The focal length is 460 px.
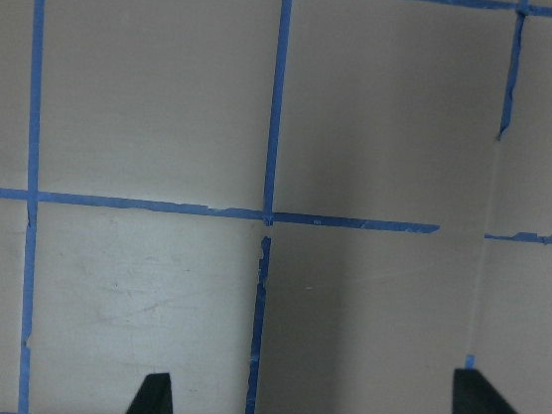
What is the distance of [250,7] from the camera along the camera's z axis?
46.5 cm

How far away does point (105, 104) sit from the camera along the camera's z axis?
0.464 m

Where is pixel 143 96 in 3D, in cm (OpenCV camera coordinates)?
(-13.4, -11.1, 46.6)

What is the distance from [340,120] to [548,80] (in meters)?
0.228

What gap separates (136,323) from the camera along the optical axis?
1.594ft

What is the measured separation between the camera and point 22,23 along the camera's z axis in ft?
1.481

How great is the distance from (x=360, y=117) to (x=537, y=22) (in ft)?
0.692

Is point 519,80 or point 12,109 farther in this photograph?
point 519,80

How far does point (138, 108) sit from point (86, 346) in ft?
0.840

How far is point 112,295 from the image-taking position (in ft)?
1.579

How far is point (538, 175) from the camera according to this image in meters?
0.501

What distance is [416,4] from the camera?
0.476 metres

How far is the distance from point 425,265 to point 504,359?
14.6 cm

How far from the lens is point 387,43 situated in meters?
0.478

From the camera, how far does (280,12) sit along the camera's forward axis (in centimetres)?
46.7

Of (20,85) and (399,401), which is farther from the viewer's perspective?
(399,401)

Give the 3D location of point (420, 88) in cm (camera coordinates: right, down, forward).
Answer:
(15.1, -12.3, 48.4)

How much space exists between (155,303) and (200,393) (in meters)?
0.112

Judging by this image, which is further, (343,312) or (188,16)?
(343,312)

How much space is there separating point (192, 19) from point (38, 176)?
222 millimetres

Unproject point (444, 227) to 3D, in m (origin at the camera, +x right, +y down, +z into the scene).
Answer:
(0.182, 0.023, 0.499)
